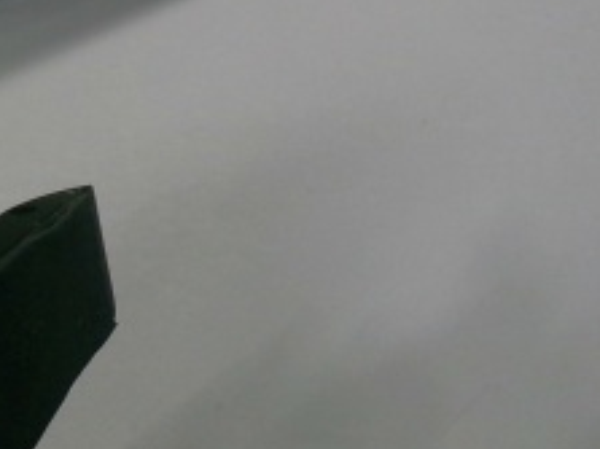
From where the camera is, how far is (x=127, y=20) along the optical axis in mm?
202

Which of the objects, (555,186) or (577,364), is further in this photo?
(555,186)

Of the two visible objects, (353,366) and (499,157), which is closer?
(353,366)

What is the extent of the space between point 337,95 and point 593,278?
0.090m

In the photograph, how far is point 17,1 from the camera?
209 mm

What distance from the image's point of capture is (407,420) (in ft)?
0.410

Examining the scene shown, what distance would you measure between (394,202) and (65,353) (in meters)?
0.097

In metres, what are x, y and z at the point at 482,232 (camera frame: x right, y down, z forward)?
(0.048, 0.002, 0.151)

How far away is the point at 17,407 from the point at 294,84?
0.133 m

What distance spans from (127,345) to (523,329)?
93mm

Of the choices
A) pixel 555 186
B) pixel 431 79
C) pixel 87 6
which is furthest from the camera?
pixel 87 6

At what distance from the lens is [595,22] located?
19.7cm

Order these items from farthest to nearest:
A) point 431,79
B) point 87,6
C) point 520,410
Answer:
point 87,6 → point 431,79 → point 520,410

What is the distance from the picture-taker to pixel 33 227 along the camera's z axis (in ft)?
0.265

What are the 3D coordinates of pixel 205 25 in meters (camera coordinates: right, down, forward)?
(-0.031, -0.067, 0.200)

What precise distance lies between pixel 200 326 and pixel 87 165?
0.061 meters

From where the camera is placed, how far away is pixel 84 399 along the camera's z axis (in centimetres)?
13.1

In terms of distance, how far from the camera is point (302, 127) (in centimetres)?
17.4

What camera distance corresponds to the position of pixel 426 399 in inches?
5.02

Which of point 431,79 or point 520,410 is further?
point 431,79

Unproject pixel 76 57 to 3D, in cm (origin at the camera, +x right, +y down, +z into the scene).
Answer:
(-7.1, -5.3, 19.2)

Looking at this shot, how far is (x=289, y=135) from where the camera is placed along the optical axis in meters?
0.172

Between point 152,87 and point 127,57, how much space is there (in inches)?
0.64
